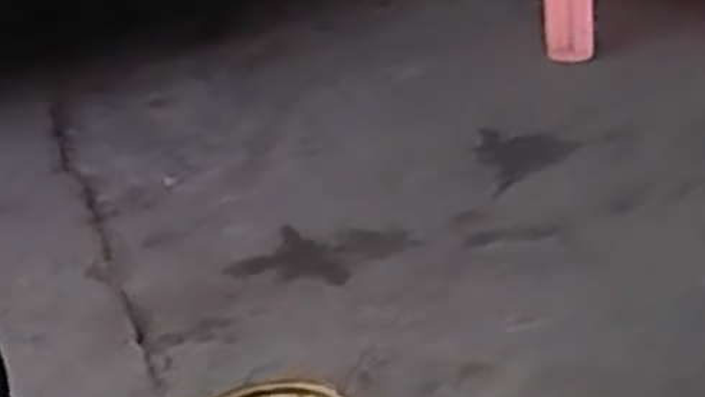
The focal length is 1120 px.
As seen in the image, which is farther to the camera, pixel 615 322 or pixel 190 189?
pixel 190 189

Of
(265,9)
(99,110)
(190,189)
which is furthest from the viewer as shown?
(265,9)

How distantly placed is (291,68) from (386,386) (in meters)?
0.834

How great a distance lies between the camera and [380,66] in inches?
63.47

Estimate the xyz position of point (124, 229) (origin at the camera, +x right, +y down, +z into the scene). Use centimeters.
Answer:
(-24.7, 3.3, 122.6)

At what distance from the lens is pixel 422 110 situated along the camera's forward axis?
1.556 m

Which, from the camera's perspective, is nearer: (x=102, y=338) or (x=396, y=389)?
(x=396, y=389)

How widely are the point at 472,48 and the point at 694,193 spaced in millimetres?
595

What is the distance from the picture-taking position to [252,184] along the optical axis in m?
1.248

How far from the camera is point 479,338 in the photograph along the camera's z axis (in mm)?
898

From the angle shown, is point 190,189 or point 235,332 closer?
point 235,332

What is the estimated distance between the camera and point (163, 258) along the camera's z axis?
1.150 metres

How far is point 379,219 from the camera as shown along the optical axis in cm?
113.0

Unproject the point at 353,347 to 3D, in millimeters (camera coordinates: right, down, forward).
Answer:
(1, 123, 930)

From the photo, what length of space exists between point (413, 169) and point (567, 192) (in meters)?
0.255

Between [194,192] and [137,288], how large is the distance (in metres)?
0.211

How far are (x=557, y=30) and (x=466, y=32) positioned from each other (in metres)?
0.214

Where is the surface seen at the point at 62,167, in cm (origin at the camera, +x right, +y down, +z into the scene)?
(-34.9, -3.8, 136.6)

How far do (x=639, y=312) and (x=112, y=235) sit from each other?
0.584 meters

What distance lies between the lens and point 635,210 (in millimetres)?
1049

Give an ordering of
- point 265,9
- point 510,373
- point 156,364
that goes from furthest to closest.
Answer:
point 265,9 → point 156,364 → point 510,373

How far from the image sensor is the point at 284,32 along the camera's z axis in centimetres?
173.3

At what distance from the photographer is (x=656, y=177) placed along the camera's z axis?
111.3 cm
